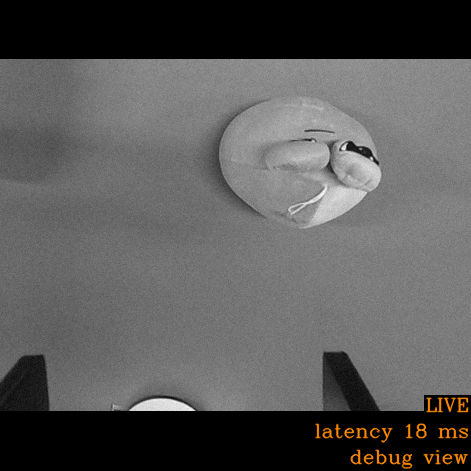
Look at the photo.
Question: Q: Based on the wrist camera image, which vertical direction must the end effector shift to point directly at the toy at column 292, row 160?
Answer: In the wrist camera image, pointing straight at the toy at column 292, row 160 requires the gripper to move up.

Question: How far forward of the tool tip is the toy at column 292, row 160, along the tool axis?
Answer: Along the tool axis, the toy at column 292, row 160 sits beyond the tool tip by 29.0cm.

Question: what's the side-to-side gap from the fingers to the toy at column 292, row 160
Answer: The lateral move that lines the hand up with the toy at column 292, row 160 is 8.6cm to the right.

